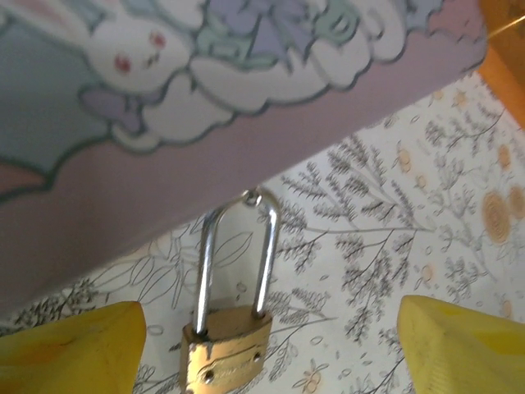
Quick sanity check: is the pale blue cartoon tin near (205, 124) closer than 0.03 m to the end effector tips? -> Nope.
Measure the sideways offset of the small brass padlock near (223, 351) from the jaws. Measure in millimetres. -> That's 15 mm to the left.
